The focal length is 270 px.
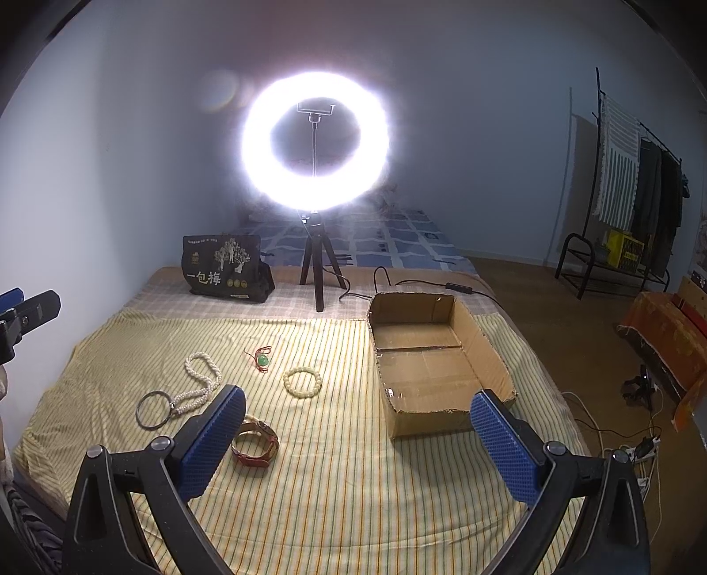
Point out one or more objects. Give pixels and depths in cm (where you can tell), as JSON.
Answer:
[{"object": "ring light", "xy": [316, 146]}, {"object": "cardboard box", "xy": [491, 350], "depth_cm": 36.5}, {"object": "bead bracelet", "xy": [303, 381]}]

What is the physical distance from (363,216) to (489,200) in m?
1.05

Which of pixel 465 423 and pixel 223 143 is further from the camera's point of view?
pixel 223 143

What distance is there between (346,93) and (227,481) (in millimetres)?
613

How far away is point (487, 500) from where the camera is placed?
223 millimetres

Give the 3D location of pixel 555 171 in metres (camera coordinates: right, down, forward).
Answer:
(1.513, -1.032, 1.448)

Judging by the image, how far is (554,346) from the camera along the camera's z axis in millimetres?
983

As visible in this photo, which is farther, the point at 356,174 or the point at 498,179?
the point at 498,179

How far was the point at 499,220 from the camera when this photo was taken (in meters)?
1.73

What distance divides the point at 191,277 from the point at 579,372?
140.2cm

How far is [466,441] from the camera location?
297mm

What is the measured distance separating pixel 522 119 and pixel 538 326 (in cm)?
145.0

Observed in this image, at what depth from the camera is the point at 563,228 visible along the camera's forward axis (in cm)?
166.6

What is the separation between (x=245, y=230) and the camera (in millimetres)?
1153

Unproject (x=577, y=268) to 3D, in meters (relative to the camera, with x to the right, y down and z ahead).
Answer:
(1.931, -0.341, 1.771)

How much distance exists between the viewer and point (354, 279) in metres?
0.69

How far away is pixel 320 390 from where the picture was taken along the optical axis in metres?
0.37

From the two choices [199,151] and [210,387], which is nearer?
[210,387]
